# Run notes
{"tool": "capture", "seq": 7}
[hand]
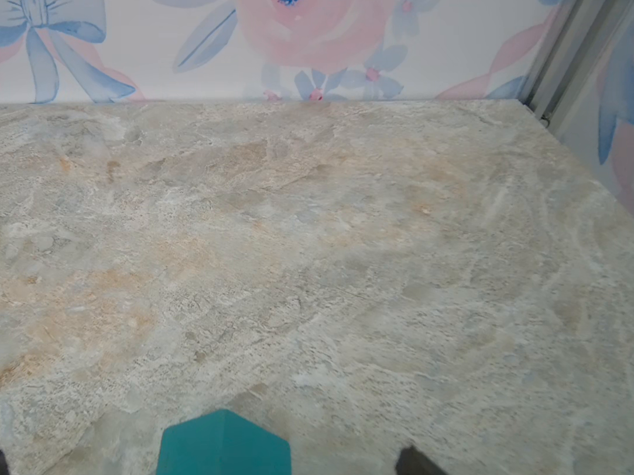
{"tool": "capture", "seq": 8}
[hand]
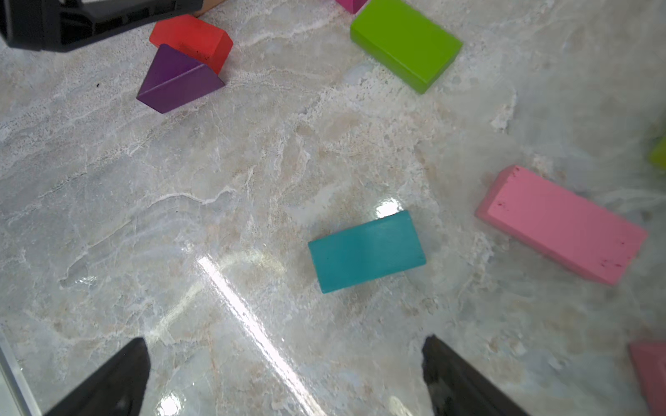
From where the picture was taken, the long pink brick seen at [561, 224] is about 16 centimeters away.
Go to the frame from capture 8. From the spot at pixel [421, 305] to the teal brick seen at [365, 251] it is 5 centimeters.
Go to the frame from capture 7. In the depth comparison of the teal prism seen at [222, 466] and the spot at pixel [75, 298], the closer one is the teal prism seen at [222, 466].
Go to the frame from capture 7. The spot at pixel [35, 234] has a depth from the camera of 24 centimeters.
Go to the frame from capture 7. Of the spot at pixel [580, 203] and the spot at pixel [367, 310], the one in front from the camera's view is the spot at pixel [367, 310].
